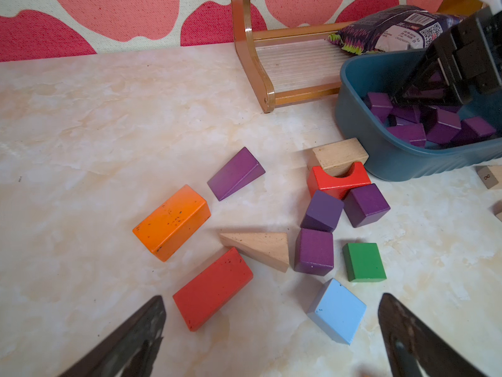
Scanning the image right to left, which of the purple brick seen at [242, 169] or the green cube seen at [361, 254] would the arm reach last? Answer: The purple brick.
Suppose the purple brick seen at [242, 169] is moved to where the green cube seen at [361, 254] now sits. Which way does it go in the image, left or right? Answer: Right.
